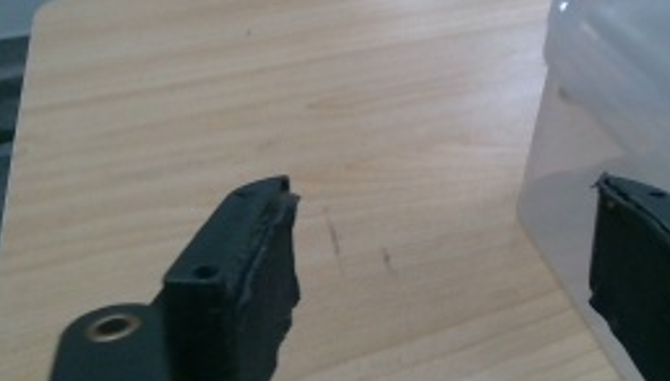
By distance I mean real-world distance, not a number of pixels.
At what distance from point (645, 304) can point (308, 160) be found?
235mm

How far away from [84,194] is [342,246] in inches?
5.33

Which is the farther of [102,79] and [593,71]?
[102,79]

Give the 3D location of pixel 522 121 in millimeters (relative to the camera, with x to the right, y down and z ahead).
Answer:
(110, -40, 321)

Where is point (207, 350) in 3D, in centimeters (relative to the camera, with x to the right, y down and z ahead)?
(-1.6, 2.0, 7.3)

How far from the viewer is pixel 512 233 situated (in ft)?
0.875

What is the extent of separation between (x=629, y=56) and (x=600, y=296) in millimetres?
108

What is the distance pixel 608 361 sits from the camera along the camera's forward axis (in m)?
0.220

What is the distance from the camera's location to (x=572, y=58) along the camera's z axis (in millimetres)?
195

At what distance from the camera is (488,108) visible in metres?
0.331

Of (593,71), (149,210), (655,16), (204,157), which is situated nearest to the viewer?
(655,16)

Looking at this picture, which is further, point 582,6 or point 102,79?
point 102,79

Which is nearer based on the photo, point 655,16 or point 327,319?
point 655,16

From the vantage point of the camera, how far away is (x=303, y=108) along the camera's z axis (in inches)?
13.31

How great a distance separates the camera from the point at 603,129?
7.43 inches

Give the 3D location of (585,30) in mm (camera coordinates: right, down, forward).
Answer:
(86, -55, 187)

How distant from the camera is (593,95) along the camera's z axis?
7.36 inches

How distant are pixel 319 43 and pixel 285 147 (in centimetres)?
10.4

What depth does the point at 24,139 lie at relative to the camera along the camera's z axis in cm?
32.8

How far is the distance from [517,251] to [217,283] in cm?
21.4

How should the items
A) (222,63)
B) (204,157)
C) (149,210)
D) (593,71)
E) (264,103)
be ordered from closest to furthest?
1. (593,71)
2. (149,210)
3. (204,157)
4. (264,103)
5. (222,63)

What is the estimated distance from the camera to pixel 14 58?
141.0 centimetres

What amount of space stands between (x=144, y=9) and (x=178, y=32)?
0.044 metres
